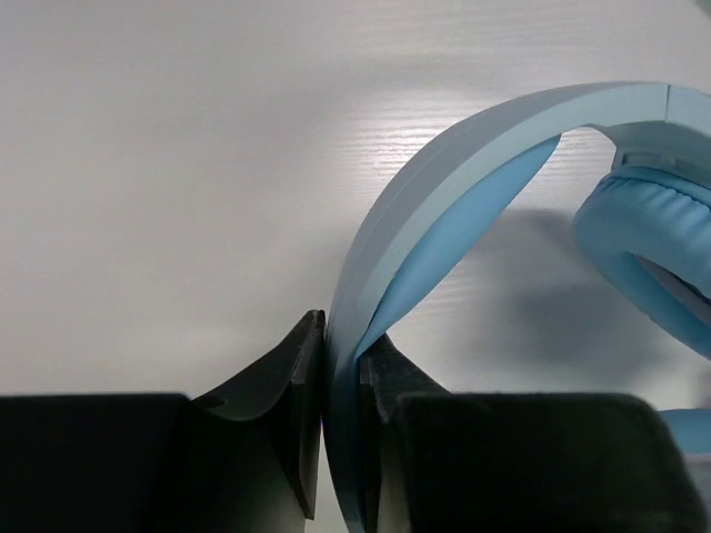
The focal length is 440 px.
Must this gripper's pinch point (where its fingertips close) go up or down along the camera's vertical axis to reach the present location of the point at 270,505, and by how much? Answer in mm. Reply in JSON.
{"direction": "down", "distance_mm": 19}

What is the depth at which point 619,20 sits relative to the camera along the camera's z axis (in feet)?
0.726

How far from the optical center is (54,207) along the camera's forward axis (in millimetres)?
214

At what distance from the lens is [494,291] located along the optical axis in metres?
0.225

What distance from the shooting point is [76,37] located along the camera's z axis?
21.1cm

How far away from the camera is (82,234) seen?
21.5 cm

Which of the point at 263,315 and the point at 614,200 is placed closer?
the point at 614,200

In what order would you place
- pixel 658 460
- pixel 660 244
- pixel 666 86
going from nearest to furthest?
pixel 658 460 → pixel 666 86 → pixel 660 244

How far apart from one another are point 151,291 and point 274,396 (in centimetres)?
17.0

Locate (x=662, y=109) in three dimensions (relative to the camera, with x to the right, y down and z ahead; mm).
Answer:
(77, -41, 109)

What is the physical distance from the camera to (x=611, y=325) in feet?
0.749

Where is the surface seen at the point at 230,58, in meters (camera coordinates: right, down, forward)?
(-0.064, -0.107, 0.215)

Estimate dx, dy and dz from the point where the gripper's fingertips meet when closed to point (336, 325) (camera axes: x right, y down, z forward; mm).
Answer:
(0, -2, -33)

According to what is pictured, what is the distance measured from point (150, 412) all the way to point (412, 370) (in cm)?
6.6

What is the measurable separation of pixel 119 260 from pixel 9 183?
6.5 cm

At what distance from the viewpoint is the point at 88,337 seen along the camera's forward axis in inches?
8.57

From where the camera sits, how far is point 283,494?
7.0 centimetres

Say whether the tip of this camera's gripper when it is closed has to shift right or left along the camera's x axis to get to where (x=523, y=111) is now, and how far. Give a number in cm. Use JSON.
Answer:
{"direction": "right", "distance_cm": 4.8}

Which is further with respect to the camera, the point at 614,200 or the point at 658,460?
the point at 614,200

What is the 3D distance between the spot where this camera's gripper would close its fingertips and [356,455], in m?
0.048

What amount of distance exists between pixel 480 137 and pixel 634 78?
6.82 inches

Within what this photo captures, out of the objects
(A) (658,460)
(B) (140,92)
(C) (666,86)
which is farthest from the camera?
(B) (140,92)

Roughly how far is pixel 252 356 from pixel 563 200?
7.07 inches

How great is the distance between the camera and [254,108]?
0.216 m

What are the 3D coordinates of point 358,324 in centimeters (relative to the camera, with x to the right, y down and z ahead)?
(0.0, 1.3, 10.8)

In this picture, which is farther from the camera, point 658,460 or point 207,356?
point 207,356

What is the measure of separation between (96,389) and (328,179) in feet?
0.522
